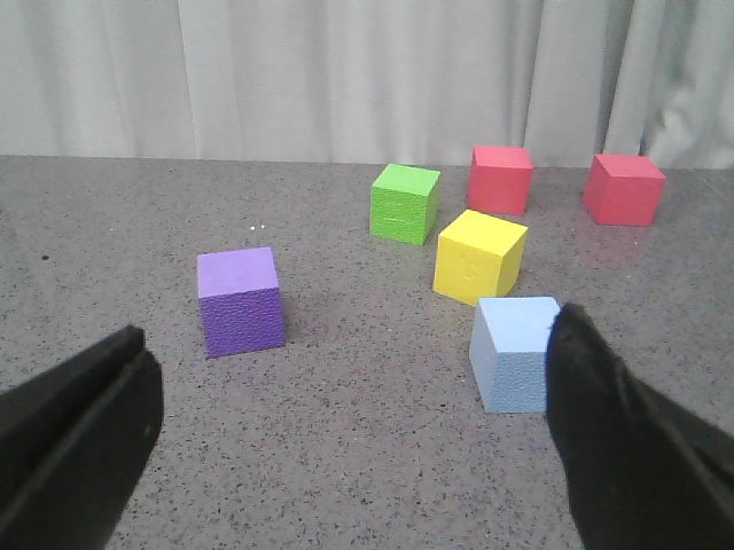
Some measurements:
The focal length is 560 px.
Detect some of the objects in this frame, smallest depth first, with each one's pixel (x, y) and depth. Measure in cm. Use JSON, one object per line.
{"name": "light blue cube", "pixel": [509, 336], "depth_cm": 38.5}
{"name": "purple cube", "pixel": [240, 300], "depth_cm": 42.1}
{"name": "yellow cube", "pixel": [479, 254], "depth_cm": 47.6}
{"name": "green cube", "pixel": [404, 198], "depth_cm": 56.9}
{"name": "red cube", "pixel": [621, 189], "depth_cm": 61.4}
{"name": "red cube", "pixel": [500, 178], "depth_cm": 62.8}
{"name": "white curtain", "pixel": [413, 81], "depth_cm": 70.8}

